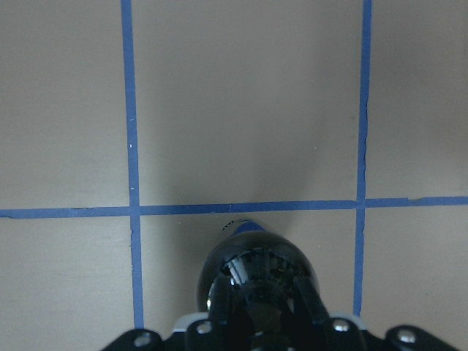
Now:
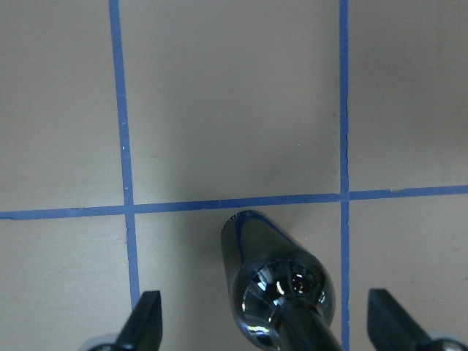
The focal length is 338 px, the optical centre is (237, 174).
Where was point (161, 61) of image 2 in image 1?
[174, 55]
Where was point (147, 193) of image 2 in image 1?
[154, 194]
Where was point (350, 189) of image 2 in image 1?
[367, 196]
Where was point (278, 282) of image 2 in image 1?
moved
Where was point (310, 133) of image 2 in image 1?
[327, 136]
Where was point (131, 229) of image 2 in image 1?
[137, 231]
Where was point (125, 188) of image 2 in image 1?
[131, 188]
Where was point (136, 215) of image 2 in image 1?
[142, 217]
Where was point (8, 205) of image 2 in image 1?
[6, 203]
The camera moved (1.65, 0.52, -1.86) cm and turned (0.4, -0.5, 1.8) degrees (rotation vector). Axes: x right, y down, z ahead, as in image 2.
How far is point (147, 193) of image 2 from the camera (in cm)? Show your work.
Same point in image 1: (154, 194)
Lens distortion: small
With the camera's turn undone = (154, 194) rotated by (-0.4, 0.5, -1.8) degrees = (158, 199)
Shift in x = 158 − 147 = 11 px
Pixels from centre = 158 − 237 = -79 px
Depth = (focal length × move right − pixels from centre × move ahead) / shift = (338 × 1.65 − (-79) × (-1.86)) / 11 = (557.7 − 146.94) / 11 = 410.76 / 11 = 37.3 cm
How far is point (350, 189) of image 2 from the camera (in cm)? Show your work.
Same point in image 1: (367, 196)
Lens distortion: small
With the camera's turn undone = (367, 196) rotated by (-0.4, 0.5, -1.8) degrees = (371, 194)
Shift in x = 371 − 350 = 21 px
Pixels from centre = 371 − 237 = 134 px
Depth = (focal length × move right − pixels from centre × move ahead) / shift = (338 × 1.65 − 134 × (-1.86)) / 21 = (557.7 − (-249.24)) / 21 = 806.94 / 21 = 38.4 cm
